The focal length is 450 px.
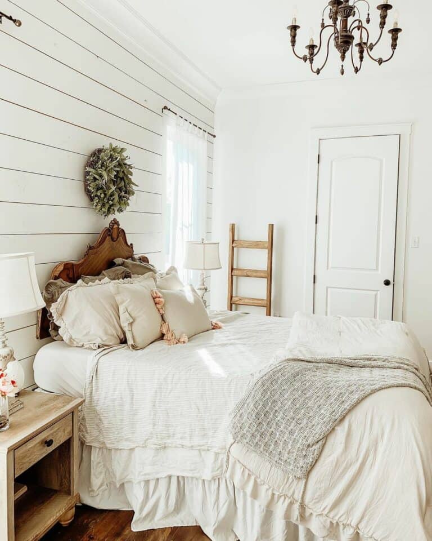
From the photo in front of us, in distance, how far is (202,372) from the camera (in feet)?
6.88

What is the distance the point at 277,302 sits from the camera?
4.66 m

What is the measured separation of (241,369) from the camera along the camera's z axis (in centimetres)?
215

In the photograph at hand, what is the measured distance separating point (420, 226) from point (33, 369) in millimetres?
3443

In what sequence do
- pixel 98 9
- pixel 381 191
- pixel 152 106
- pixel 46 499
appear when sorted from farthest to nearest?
pixel 381 191
pixel 152 106
pixel 98 9
pixel 46 499

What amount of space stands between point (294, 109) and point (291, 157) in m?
0.46

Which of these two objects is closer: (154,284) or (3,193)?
(3,193)

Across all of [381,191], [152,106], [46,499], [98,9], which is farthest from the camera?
[381,191]

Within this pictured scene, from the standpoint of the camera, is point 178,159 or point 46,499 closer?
point 46,499

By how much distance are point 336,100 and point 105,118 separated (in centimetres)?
238

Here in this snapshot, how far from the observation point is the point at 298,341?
8.23 ft

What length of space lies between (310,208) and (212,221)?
1.05 m

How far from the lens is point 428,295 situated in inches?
163

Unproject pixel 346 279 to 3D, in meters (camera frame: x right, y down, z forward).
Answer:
(1.26, 0.08, 4.39)

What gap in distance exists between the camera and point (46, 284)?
8.07 ft

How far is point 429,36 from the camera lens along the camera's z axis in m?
3.28

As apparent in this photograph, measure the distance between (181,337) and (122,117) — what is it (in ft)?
5.30

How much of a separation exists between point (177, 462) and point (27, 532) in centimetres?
64

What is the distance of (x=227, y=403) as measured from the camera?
1986 mm

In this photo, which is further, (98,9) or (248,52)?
(248,52)

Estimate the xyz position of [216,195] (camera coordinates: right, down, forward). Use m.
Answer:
(0.00, -0.80, 4.83)

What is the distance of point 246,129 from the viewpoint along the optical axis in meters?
4.67

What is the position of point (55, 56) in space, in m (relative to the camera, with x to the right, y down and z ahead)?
(-0.88, -1.17, 2.49)
